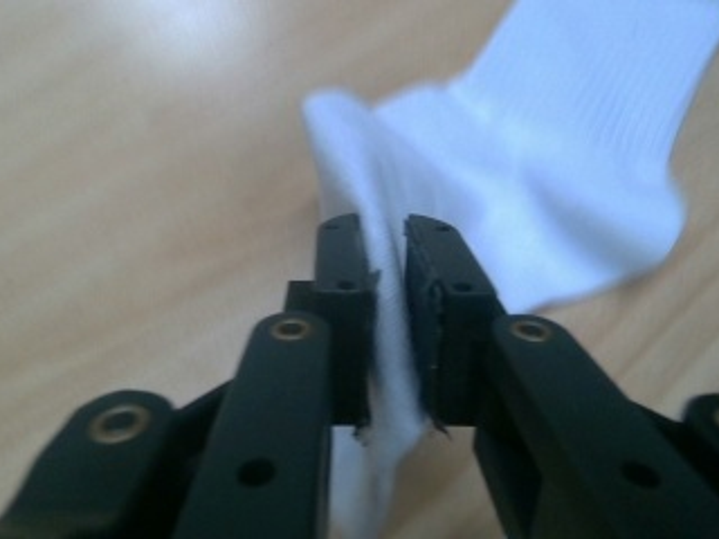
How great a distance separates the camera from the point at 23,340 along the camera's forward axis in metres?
0.150

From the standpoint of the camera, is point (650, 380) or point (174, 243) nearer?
point (650, 380)

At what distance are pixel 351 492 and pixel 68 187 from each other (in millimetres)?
140

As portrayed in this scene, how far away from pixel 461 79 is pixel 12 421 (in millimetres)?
181

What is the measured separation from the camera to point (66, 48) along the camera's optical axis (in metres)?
0.191

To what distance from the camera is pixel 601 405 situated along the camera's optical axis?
0.202 feet

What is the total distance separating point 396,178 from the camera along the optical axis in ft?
0.468

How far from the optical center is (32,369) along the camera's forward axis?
0.480 ft

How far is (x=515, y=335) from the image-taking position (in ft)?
0.251

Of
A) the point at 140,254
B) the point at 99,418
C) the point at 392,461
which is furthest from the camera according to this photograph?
the point at 140,254

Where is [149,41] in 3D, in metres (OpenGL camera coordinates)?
(-0.083, 0.090, -0.190)

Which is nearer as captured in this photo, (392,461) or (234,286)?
(392,461)

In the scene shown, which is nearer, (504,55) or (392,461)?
(392,461)

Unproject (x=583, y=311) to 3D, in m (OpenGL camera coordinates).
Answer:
(0.063, -0.012, -0.139)

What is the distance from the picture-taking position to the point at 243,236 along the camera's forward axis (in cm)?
15.8

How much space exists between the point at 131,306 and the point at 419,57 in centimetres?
13.3

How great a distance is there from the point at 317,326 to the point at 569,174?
0.113 metres

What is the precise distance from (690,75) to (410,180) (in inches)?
4.36

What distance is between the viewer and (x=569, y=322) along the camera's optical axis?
137 mm

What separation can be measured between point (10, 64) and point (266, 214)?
12.9 cm

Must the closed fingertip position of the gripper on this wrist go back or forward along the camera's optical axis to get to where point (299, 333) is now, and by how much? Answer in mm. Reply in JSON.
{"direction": "back", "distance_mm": 30}

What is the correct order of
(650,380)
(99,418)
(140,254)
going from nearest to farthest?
(99,418) → (650,380) → (140,254)

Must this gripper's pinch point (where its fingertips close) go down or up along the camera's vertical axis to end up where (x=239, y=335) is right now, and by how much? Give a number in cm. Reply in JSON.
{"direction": "down", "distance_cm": 2.5}

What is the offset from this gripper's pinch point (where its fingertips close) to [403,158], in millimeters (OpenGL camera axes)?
(11, 29, -41)

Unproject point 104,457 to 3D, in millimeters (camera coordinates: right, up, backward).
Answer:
(-29, -22, -55)

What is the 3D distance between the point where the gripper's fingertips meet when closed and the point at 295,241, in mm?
54

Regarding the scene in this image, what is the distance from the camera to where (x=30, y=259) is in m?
0.159
